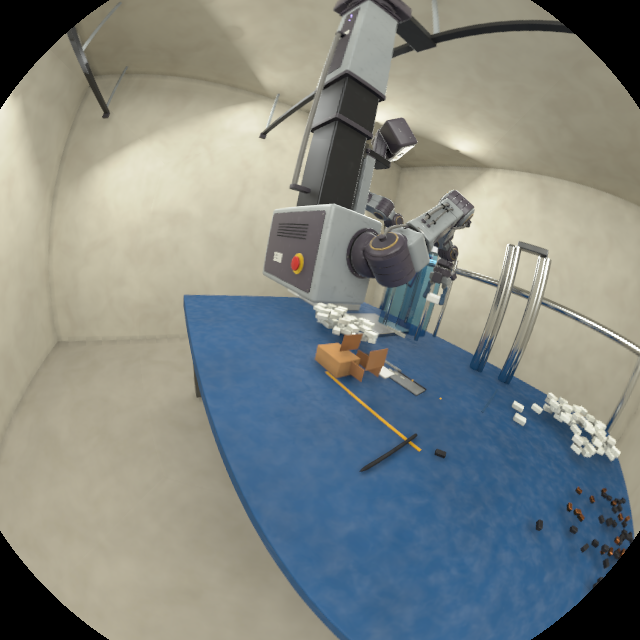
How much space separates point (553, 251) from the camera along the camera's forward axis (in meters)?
1.595

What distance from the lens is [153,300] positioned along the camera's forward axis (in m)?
2.029

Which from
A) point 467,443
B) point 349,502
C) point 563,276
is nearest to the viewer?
point 349,502

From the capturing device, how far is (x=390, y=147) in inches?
21.59

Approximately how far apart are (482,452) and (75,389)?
254.4 cm

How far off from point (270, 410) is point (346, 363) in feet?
1.151

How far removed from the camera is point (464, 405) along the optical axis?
0.785 m

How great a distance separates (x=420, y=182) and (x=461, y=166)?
76.1cm

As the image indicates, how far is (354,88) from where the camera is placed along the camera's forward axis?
0.384 metres

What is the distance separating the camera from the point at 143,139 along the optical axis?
1295 mm

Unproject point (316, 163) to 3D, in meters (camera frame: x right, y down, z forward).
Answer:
(-0.009, -0.393, 0.489)

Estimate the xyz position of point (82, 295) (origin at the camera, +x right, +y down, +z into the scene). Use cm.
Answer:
(-248.1, -25.6, 148.7)

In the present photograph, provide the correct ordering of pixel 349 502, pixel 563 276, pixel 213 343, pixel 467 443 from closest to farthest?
pixel 349 502 → pixel 467 443 → pixel 213 343 → pixel 563 276

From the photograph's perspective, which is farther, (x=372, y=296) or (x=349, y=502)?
(x=372, y=296)

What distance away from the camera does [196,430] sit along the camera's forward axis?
126.2 cm

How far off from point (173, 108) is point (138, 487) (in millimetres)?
3151

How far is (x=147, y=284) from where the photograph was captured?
1934 mm

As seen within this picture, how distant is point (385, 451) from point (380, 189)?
144.88 inches

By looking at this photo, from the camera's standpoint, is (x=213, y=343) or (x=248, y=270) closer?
(x=213, y=343)

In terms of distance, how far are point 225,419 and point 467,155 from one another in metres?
3.576

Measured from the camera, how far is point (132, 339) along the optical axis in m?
1.995

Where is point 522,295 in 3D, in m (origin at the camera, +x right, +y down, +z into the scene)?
(1.364, -0.165, 1.129)

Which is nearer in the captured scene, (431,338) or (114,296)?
(431,338)
